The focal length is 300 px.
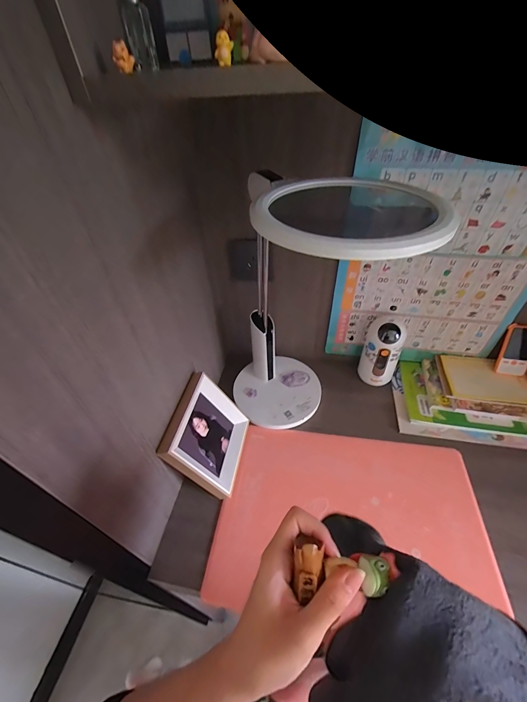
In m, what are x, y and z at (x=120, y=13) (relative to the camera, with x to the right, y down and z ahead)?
(-0.140, -0.330, 0.292)

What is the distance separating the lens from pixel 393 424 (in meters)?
0.671

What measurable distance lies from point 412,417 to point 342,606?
0.549 metres

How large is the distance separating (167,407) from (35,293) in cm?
30.0

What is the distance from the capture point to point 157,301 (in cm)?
44.3

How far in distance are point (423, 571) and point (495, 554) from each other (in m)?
0.445

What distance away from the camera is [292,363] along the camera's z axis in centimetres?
77.6

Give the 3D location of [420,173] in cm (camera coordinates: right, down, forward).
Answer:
(25.9, -29.4, 49.2)

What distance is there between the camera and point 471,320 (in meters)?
0.658

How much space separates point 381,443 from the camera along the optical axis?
637mm

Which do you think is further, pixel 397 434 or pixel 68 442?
pixel 397 434

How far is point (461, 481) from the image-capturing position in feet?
1.852

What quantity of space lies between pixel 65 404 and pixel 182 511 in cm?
36.5

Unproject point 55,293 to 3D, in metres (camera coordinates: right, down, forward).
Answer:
(-0.191, -0.053, 0.275)

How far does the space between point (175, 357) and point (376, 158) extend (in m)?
0.475

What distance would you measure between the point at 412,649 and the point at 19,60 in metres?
0.481

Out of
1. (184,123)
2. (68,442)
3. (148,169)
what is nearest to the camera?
(68,442)

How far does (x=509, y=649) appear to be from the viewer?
0.197m

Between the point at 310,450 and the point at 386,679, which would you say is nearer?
the point at 386,679

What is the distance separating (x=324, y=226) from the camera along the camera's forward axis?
1.797 feet

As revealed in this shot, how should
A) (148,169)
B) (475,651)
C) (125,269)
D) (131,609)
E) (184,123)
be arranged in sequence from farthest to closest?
1. (131,609)
2. (184,123)
3. (148,169)
4. (125,269)
5. (475,651)

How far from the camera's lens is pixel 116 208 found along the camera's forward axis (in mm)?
335
